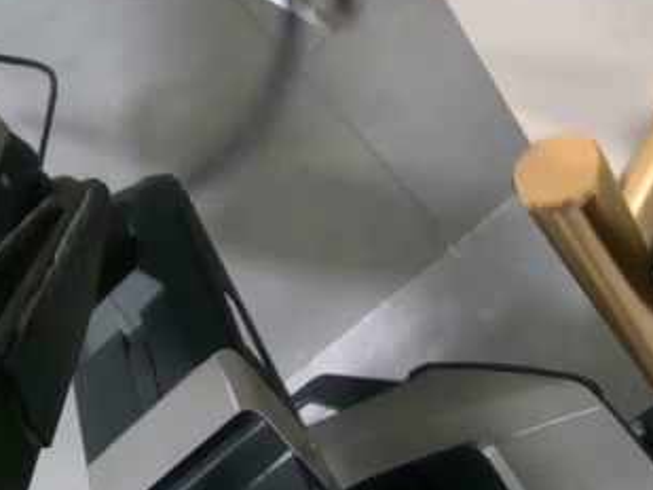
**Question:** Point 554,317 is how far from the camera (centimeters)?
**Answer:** 80.4 cm

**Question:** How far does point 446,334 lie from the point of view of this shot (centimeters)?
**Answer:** 89.0 cm

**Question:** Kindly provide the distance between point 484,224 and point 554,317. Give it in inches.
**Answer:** 6.2 in

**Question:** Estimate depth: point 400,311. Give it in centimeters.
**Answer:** 94.6 cm

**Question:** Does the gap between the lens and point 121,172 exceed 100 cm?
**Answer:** nope

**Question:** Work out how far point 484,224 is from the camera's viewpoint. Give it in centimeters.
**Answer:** 89.9 cm

